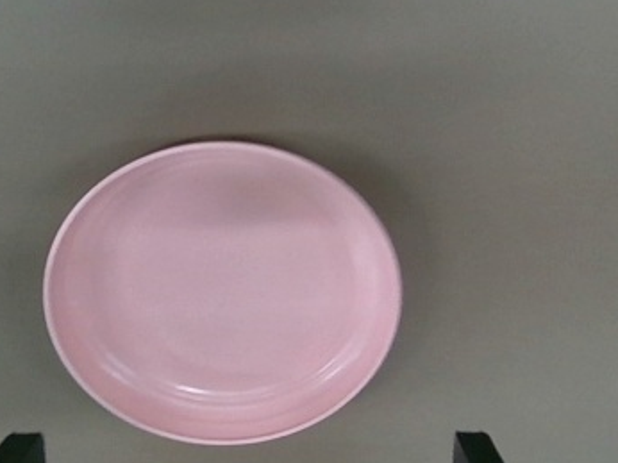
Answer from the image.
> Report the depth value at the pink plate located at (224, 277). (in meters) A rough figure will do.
0.40 m
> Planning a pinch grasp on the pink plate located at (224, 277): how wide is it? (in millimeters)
196 mm
